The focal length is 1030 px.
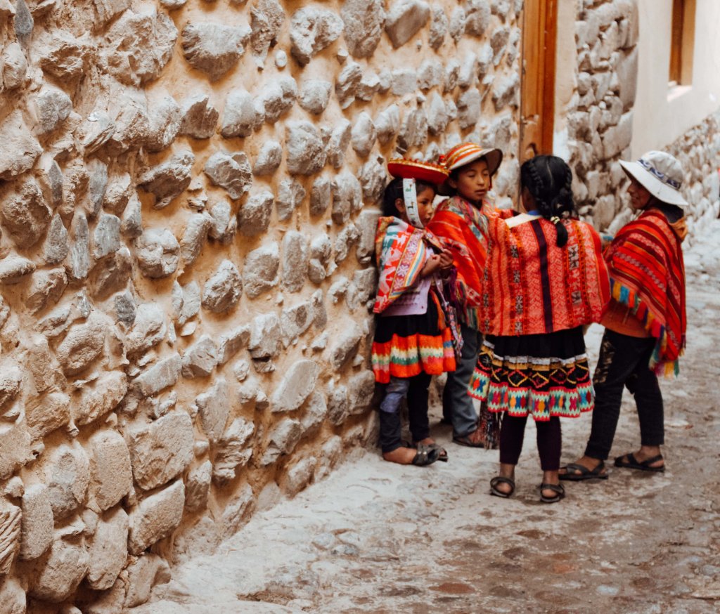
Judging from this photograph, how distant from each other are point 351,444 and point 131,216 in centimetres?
174

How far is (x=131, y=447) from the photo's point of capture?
275 cm

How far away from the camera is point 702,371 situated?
568cm

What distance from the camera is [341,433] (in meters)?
4.04

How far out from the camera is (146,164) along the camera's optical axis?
108 inches

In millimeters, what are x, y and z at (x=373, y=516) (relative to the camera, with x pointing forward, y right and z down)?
(3646, 48, 741)

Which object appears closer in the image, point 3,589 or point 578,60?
point 3,589

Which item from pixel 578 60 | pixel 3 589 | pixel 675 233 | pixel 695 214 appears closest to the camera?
pixel 3 589

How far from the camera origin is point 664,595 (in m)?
3.06

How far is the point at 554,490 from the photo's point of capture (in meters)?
3.91

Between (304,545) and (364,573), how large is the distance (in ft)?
0.80

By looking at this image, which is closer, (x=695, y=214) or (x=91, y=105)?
(x=91, y=105)

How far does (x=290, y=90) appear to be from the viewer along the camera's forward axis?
132 inches

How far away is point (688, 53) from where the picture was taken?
1026 centimetres

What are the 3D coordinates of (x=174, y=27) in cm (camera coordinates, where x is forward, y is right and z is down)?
(277, -50, -75)

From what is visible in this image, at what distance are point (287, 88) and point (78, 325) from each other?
122 centimetres

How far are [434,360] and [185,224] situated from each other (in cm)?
150

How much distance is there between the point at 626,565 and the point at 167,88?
204cm

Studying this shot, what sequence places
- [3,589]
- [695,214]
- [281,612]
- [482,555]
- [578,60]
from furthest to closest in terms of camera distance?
[695,214] > [578,60] > [482,555] > [281,612] > [3,589]

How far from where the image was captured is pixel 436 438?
455cm

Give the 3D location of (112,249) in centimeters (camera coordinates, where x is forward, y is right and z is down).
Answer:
(258, -62, -14)

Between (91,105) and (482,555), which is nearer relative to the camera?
(91,105)

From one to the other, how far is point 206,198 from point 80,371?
722 millimetres
